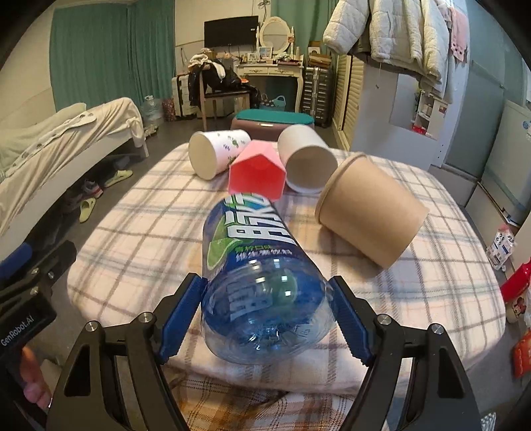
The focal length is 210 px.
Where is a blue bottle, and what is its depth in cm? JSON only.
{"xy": [262, 275], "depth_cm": 9.0}
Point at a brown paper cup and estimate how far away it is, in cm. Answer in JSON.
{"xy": [368, 212], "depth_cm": 15.2}
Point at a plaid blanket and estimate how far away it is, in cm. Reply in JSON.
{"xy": [133, 232], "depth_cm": 21.0}
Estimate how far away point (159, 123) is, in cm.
225.8
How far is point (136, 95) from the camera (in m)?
2.515
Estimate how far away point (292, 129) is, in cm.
28.0
